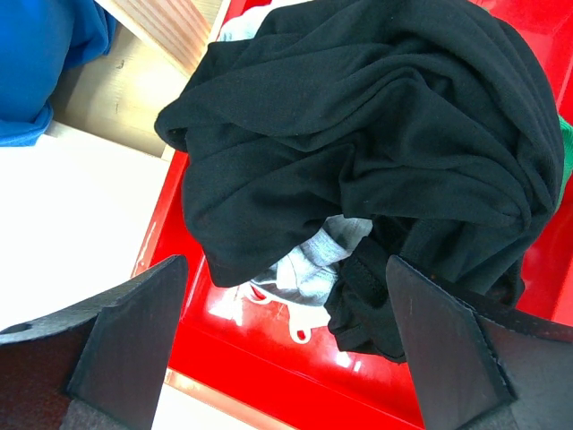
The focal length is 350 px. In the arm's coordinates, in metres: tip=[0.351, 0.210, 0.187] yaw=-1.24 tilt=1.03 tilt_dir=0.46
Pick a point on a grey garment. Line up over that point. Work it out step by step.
Grey garment: pixel (303, 277)
Going straight down, the gripper lands at: (315, 267)
Gap right in the image ≈ -0.010 m
Gap up in the image ≈ -0.007 m
Image right, in the arm's axes = (cos(yaw), sin(yaw)) = (cos(-1.24), sin(-1.24)) = (0.325, -0.946)
Image up, in the arm's axes = (-sin(yaw), cos(yaw)) = (0.946, 0.325)
Move = gap right × image right + gap up × image up = -0.010 × (0.325, -0.946) + (-0.007) × (0.946, 0.325) = (-0.010, 0.007) m
Goal = tip + move = (0.351, 0.210) + (-0.010, 0.007) = (0.341, 0.217) m
Distance to move = √((-0.010)² + 0.007²) = 0.012 m
Lined up already (within 0.02 m)? 0.012 < 0.02, so yes
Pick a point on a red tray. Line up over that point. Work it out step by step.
Red tray: pixel (235, 347)
Going straight down, the gripper lands at: (315, 267)
Gap right in the image ≈ -0.086 m
Gap up in the image ≈ -0.071 m
Image right, in the arm's axes = (cos(yaw), sin(yaw)) = (cos(-1.24), sin(-1.24)) = (0.325, -0.946)
Image up, in the arm's axes = (-sin(yaw), cos(yaw)) = (0.946, 0.325)
Move = gap right × image right + gap up × image up = -0.086 × (0.325, -0.946) + (-0.071) × (0.946, 0.325) = (-0.095, 0.058) m
Goal = tip + move = (0.351, 0.210) + (-0.095, 0.058) = (0.256, 0.268) m
Distance to move = √((-0.095)² + 0.058²) = 0.111 m
Lined up already (within 0.02 m)? 0.111 ≥ 0.02, so no
